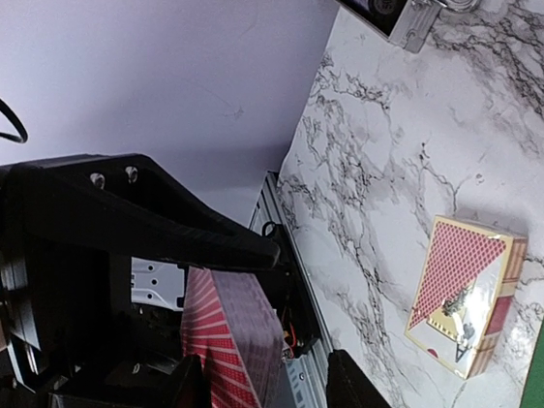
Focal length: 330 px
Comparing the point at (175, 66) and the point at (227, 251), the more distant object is the point at (175, 66).
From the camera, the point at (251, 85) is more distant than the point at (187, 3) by 10.4 centimetres.
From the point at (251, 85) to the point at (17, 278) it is 45.6 centimetres.
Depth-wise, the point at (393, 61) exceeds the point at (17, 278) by 19.8 centimetres.
